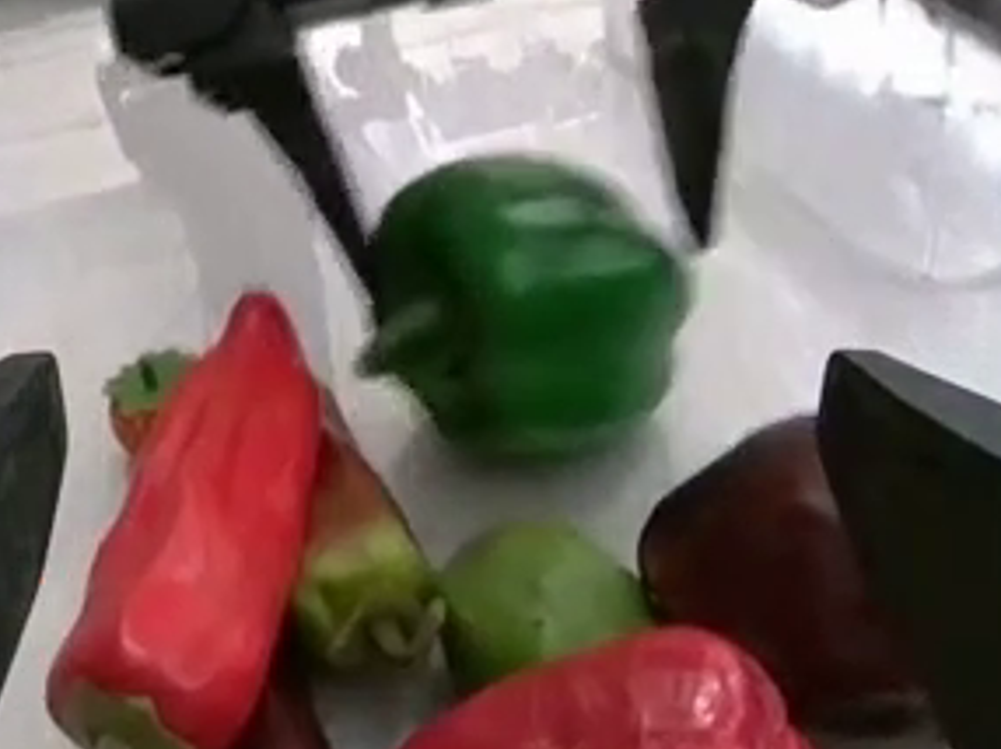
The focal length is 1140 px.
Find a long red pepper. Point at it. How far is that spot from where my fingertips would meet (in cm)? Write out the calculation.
Where the fingertips would meet: at (446, 405), depth ≈ 10.9 cm
Long red pepper: at (197, 530), depth ≈ 23.2 cm
Ahead = object depth - fingertip depth = 23.2 - 10.9 = 12.3 cm
Right of the fingertips ≈ -3.9 cm
Down from the fingertips ≈ 4.6 cm
Straight-line distance = √(ahead² + right² + down²) = √(12.3² + (-3.9)² + 4.6²) = 13.7 cm
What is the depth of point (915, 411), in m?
0.091
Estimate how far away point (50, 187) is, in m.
0.502
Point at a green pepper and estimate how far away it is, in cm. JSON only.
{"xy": [526, 306], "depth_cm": 27.9}
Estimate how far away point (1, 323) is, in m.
0.417
